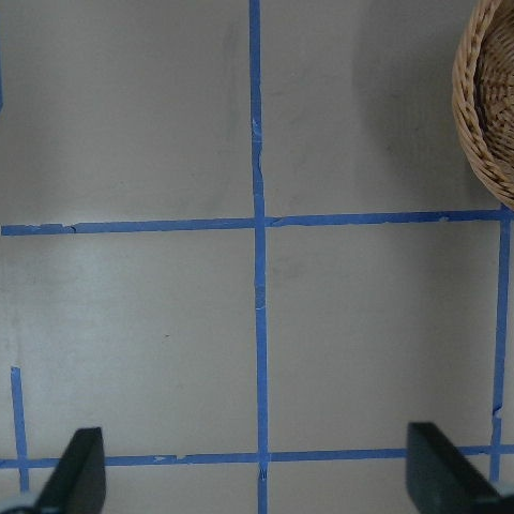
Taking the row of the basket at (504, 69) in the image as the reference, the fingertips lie below it.
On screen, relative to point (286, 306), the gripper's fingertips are lower.
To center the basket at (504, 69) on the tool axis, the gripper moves 0.249 m to the right and 0.201 m up.
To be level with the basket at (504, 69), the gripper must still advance 0.304 m.
